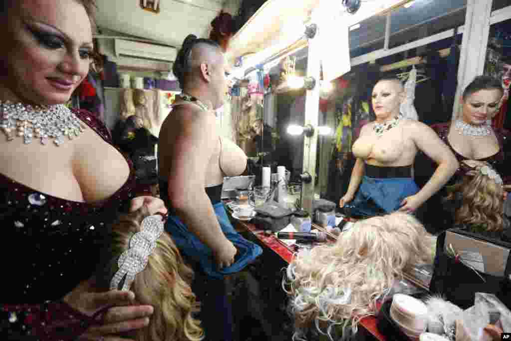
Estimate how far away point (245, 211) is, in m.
1.673
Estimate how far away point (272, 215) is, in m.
1.507
